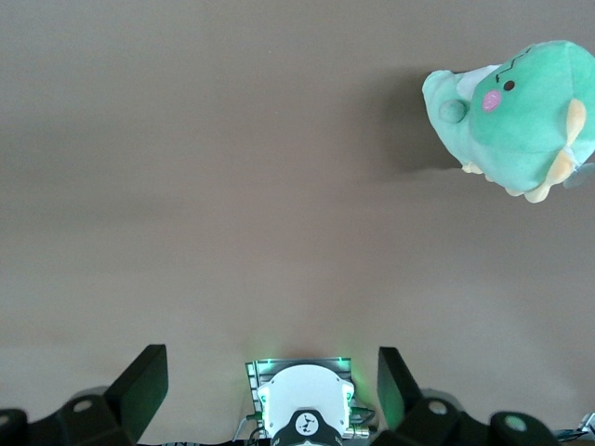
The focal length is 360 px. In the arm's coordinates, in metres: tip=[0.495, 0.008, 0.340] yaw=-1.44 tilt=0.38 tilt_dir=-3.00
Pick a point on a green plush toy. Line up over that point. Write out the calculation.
Green plush toy: pixel (513, 120)
Going straight down, the gripper lands at: (286, 144)
Gap right in the picture ≈ 0.188 m
Gap up in the picture ≈ 0.066 m
Picture right, in the arm's axes = (cos(yaw), sin(yaw)) = (cos(-1.44), sin(-1.44)) = (0.130, -0.991)
Picture up, in the arm's axes = (-sin(yaw), cos(yaw)) = (0.991, 0.130)
Move = gap right * picture right + gap up * picture up = 0.188 * (0.130, -0.991) + 0.066 * (0.991, 0.130) = (0.090, -0.178) m
Target = tip + move = (0.495, 0.008) + (0.090, -0.178) = (0.585, -0.170) m
Length of the move = sqrt(0.090^2 + (-0.178)^2) = 0.199 m
Lined up to begin with (within 0.02 m)? 0.199 >= 0.02, so no
